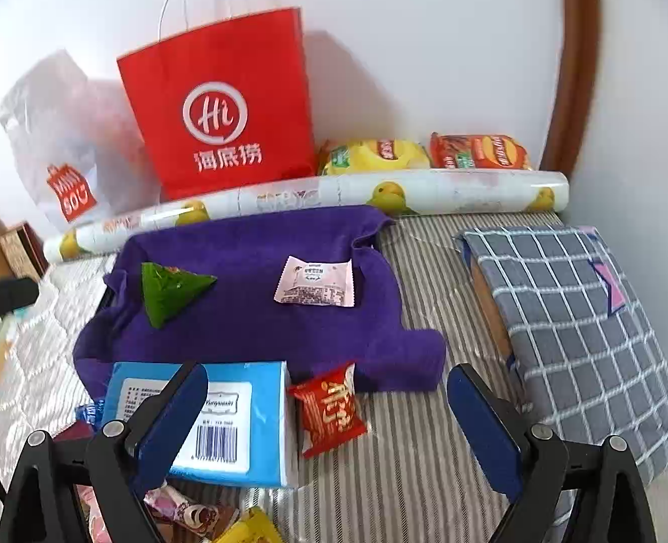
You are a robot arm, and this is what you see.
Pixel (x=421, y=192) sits 365mm from the camera.
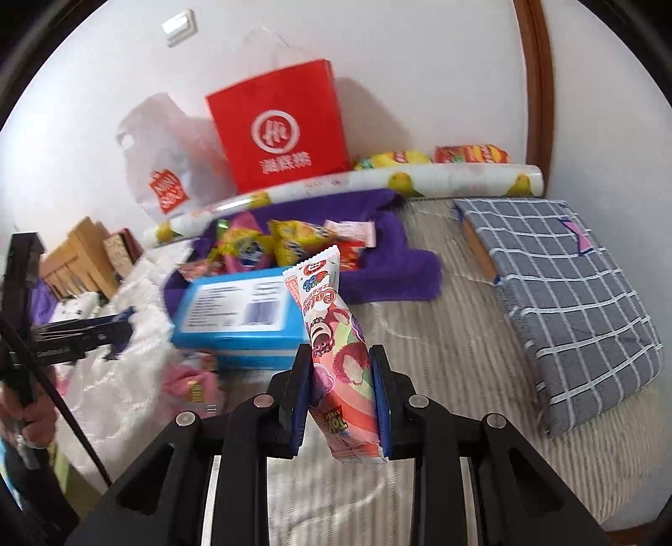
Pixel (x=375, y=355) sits 106mm from the camera.
